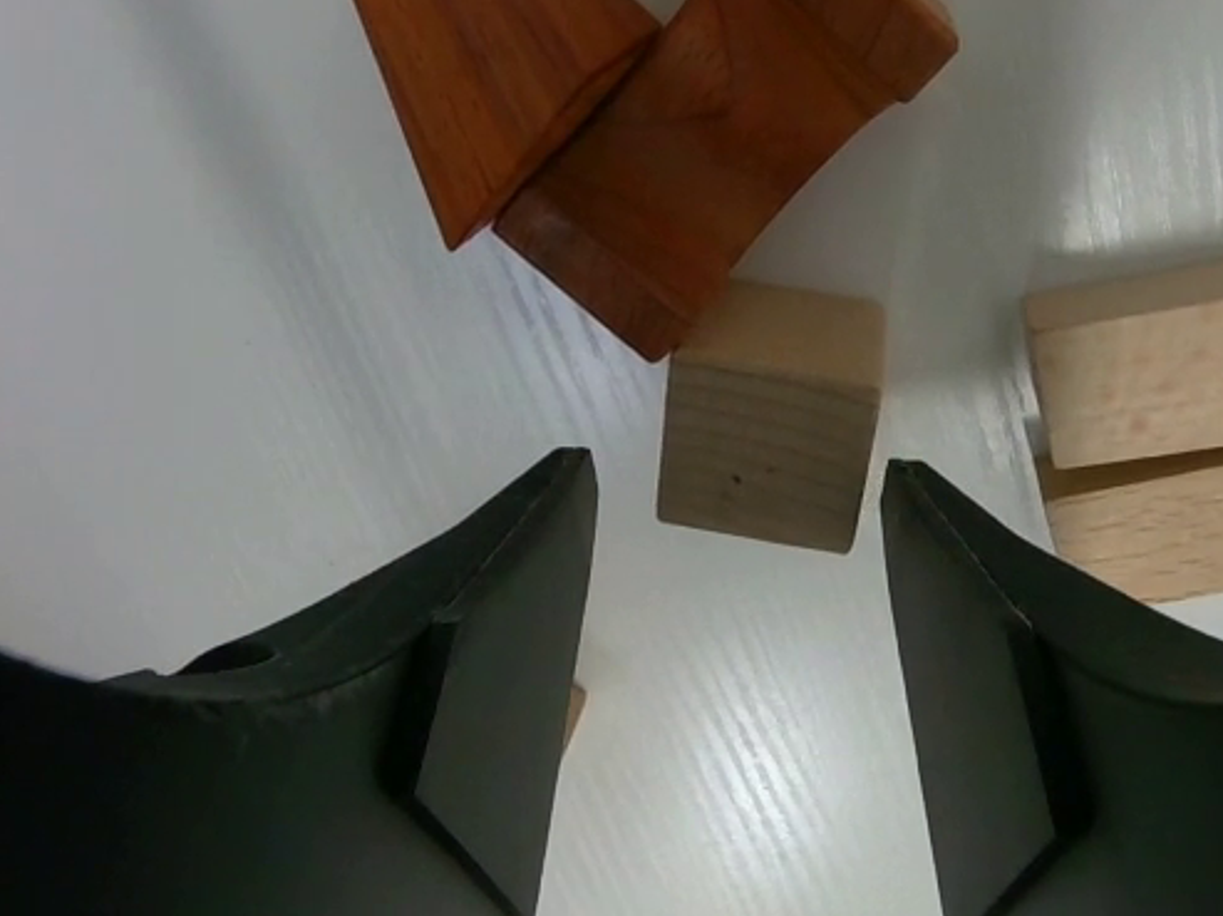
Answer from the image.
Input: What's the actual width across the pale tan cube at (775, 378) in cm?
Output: 2.9 cm
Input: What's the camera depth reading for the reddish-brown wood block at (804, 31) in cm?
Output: 12.6 cm
